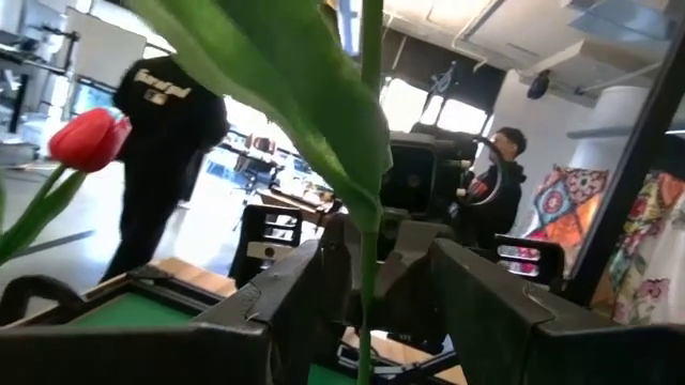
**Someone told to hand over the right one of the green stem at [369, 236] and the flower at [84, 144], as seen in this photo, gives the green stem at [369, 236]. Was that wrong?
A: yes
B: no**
B

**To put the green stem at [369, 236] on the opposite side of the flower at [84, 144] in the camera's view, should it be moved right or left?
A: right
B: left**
B

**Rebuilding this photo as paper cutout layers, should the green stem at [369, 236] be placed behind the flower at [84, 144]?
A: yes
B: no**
B

